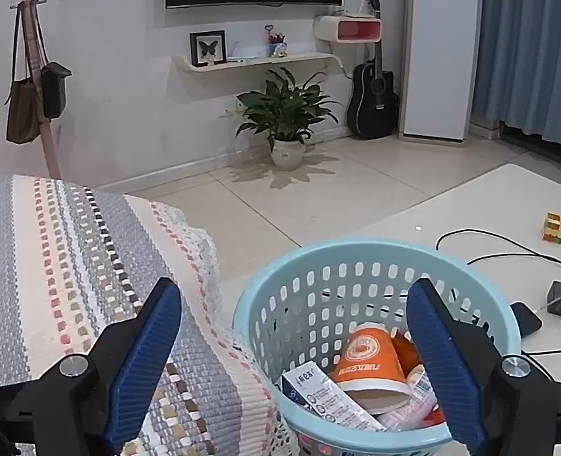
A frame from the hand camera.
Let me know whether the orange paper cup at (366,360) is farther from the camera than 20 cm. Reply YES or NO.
YES

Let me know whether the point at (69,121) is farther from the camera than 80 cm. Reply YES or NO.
YES

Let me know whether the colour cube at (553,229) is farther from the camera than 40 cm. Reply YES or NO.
YES

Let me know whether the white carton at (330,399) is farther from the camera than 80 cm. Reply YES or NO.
NO

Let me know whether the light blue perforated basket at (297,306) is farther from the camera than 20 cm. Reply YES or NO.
YES

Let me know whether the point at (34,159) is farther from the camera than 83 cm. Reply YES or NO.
YES

